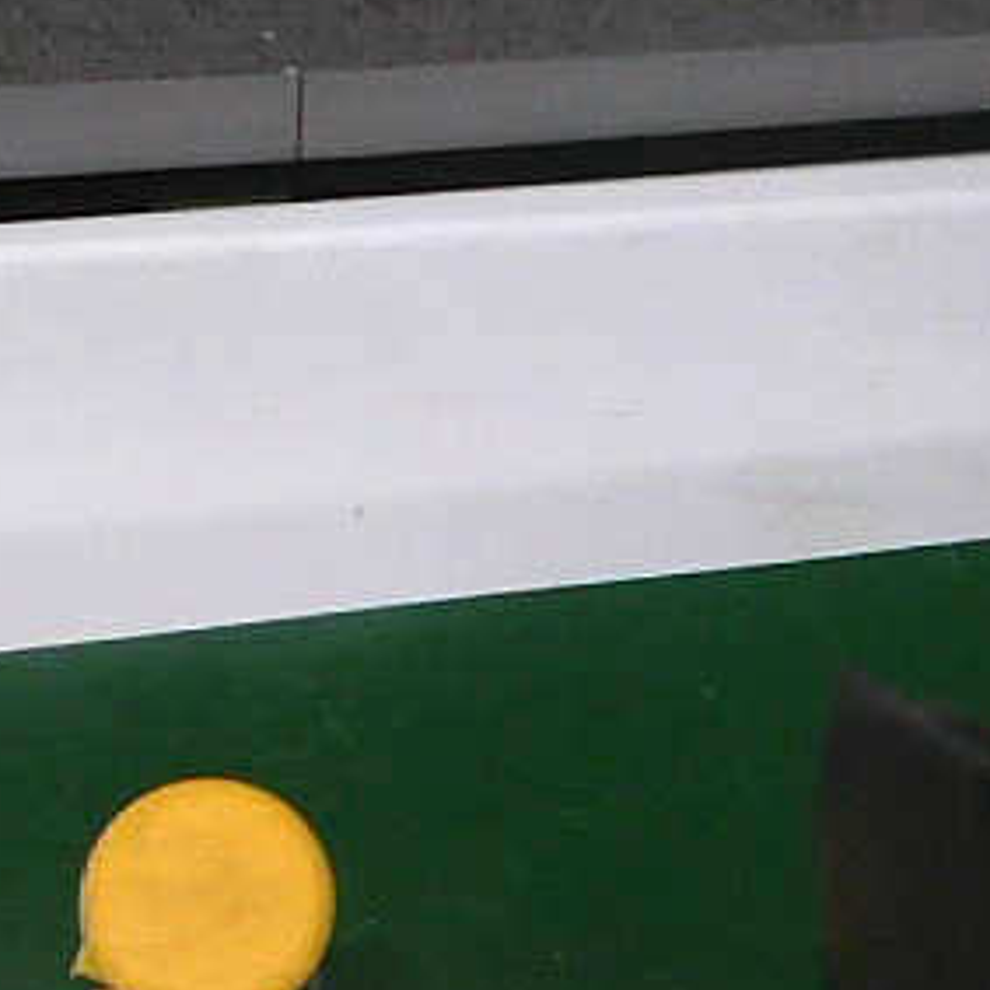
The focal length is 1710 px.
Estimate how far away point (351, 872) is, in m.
0.338
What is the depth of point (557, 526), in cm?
47.0
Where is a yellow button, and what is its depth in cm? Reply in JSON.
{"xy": [211, 897], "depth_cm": 26.2}
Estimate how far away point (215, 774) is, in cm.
34.9
